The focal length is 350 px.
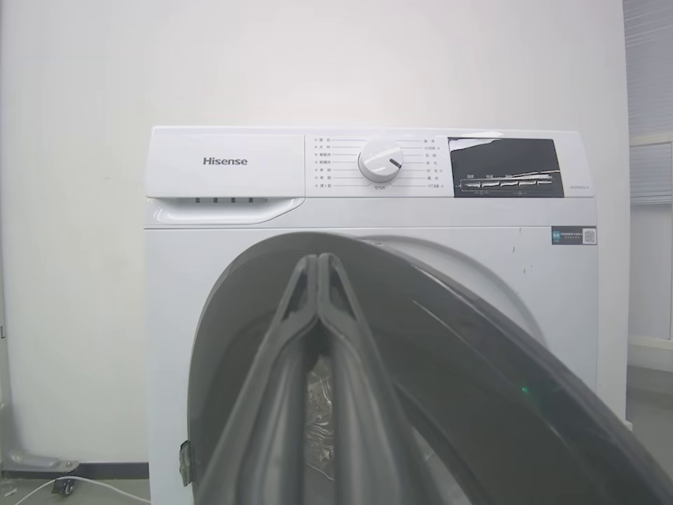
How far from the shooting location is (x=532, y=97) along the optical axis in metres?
1.106

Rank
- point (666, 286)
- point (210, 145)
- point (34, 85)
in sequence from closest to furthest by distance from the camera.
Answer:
point (210, 145), point (34, 85), point (666, 286)

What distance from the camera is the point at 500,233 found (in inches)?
18.11

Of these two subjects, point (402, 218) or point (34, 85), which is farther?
point (34, 85)

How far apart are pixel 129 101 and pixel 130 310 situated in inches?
24.23

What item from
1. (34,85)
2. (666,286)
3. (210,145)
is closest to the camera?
(210,145)

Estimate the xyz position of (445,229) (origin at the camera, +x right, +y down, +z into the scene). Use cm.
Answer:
(14.4, -3.1, 45.6)

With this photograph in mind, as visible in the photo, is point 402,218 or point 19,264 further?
point 19,264

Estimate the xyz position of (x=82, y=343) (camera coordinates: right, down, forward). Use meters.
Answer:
(-0.745, 0.267, 0.993)

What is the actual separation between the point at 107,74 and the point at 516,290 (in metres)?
1.193

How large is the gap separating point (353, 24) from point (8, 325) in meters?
1.368

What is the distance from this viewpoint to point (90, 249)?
38.75 inches

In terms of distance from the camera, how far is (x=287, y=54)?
3.357 ft

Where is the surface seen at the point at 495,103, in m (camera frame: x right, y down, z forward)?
(0.516, -0.483, 1.095)

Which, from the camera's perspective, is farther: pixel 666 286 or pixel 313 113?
pixel 666 286

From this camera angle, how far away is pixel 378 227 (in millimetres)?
449

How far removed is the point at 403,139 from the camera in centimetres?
46.5

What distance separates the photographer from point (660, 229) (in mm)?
1415

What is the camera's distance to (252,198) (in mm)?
445

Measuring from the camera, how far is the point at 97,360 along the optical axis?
1.000m

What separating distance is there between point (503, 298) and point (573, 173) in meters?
0.203

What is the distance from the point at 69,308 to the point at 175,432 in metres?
0.803

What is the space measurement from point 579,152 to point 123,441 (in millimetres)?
1328
